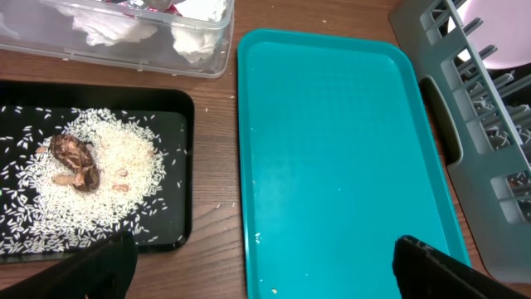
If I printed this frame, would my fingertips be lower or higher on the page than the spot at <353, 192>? lower
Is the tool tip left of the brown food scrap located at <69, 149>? no
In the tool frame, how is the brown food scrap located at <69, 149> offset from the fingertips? left by 0.214 m, then down by 0.055 m, then forward by 0.189 m
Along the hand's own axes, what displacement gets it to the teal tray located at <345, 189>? right by 0.109 m, then down by 0.140 m, then forward by 0.238 m
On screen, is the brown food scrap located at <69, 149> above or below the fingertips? above
